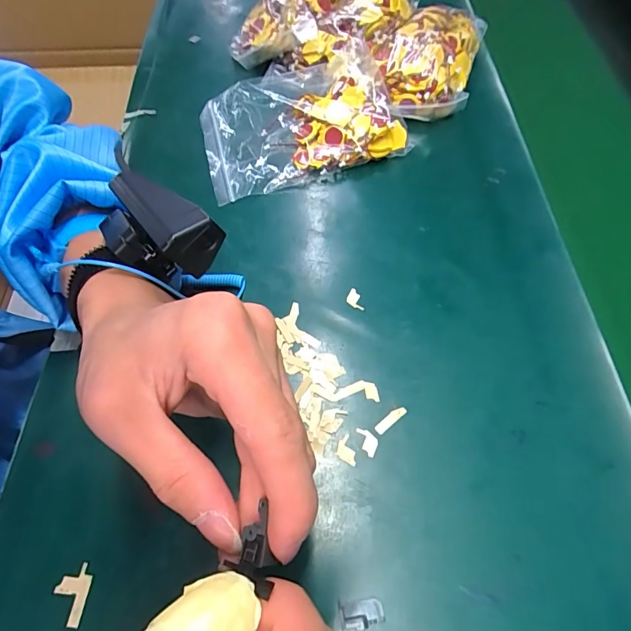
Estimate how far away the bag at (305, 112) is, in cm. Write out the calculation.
Edge pixels: (204, 147), (385, 92)
Real span ~ 16.4 cm
Apparent span = sqrt((385 - 204)**2 + (147 - 92)**2) = 189 px
Focal length ~ 430 px
Distance = focal length * real span / apparent span = 430 * 16.4 / 189 = 37.3 cm
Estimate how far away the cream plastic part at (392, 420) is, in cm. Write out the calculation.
Edge pixels: (376, 432), (404, 407)
Real span ~ 2.2 cm
Apparent span = sqrt((404 - 376)**2 + (432 - 407)**2) = 38 px
Distance = focal length * real span / apparent span = 430 * 2.2 / 38 = 24.9 cm
